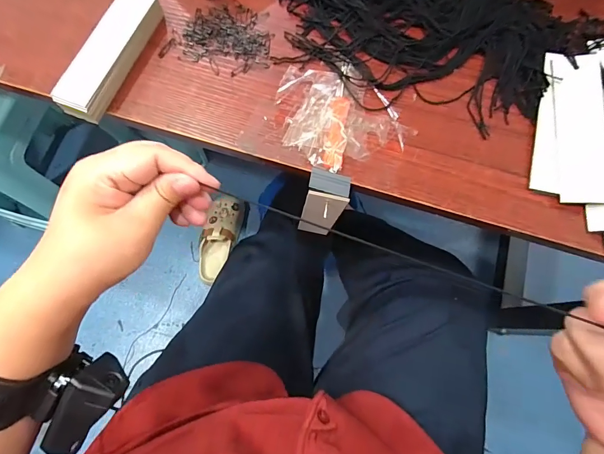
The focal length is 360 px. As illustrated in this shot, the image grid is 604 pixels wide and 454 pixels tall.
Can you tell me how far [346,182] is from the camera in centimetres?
28.3

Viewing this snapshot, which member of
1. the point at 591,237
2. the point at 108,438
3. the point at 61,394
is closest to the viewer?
the point at 61,394

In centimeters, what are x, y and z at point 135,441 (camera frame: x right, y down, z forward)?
(-16.5, 21.2, 36.4)

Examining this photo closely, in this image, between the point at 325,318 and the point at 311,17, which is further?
the point at 325,318

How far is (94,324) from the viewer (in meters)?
0.956

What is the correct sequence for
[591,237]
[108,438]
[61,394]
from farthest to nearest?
[108,438] > [591,237] > [61,394]

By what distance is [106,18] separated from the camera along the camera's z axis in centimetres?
30.5

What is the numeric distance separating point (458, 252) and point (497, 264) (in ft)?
0.335

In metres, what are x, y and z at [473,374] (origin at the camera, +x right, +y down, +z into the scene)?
(0.189, 0.162, 0.413)

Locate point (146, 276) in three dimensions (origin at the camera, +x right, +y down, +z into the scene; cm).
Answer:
(-42.8, 13.4, 99.9)

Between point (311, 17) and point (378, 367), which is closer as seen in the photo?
point (311, 17)

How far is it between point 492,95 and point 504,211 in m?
0.107

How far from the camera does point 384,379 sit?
0.422 meters

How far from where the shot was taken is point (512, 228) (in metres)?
0.285

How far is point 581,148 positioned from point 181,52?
1.133 ft

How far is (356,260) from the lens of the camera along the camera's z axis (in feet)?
1.971

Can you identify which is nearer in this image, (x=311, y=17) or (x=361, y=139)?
(x=361, y=139)

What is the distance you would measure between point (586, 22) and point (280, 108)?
289 millimetres

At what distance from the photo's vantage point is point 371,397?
0.399 meters

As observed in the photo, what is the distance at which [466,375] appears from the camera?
0.406 metres

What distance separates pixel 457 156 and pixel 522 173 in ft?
0.168

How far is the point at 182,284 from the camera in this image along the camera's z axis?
1.003 m

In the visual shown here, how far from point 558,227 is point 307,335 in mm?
311
